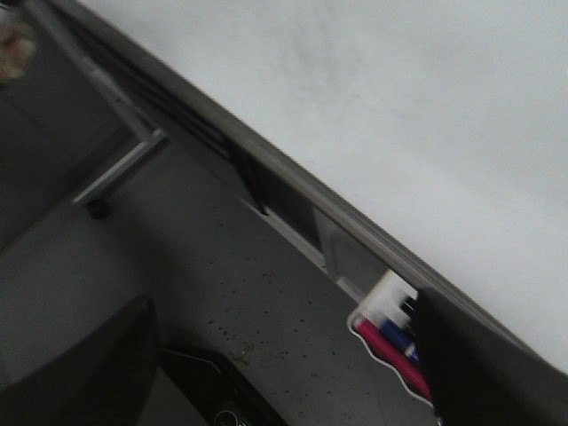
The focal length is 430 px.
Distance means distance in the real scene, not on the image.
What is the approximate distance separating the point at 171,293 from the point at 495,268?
1.045 m

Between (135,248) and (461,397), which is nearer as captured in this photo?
(461,397)

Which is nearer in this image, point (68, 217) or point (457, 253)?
point (457, 253)

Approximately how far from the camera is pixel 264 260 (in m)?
1.176

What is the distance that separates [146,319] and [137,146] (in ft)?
4.353

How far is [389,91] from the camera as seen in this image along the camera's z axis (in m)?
0.270

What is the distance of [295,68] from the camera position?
0.310 metres

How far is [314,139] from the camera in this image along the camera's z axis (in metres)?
0.316

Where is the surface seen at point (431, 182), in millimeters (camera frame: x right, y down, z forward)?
(89, -13, 268)

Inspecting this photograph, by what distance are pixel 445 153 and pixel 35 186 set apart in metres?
1.318

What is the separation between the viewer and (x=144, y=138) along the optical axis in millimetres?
1300

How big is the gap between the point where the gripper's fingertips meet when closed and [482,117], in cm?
18.0

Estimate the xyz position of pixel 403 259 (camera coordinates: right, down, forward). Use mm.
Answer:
(78, 38, 292)

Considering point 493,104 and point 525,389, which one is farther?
point 493,104

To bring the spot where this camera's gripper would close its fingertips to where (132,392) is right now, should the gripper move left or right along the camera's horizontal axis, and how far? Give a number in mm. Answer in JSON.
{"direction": "left", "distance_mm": 33}

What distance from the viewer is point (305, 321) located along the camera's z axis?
1.084m

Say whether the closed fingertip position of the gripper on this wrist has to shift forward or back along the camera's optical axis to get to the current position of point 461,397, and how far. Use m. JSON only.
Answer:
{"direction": "back", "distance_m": 0.030}

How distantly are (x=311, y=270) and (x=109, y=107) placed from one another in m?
0.733

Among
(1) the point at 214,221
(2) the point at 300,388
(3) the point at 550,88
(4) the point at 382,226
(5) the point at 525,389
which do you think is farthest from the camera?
(1) the point at 214,221

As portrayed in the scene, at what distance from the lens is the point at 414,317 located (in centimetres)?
11.3

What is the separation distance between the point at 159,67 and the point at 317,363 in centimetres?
83.2

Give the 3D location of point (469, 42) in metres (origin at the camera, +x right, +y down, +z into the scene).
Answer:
(0.097, -0.086, 0.233)

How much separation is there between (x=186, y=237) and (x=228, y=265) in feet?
0.522

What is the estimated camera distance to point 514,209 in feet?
0.792

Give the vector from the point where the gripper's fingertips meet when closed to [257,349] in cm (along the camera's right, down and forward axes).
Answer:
(-7.4, 32.6, 95.6)

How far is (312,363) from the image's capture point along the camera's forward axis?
103.7 centimetres

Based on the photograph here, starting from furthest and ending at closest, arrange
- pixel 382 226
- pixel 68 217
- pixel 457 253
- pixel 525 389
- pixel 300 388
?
pixel 68 217
pixel 300 388
pixel 382 226
pixel 457 253
pixel 525 389
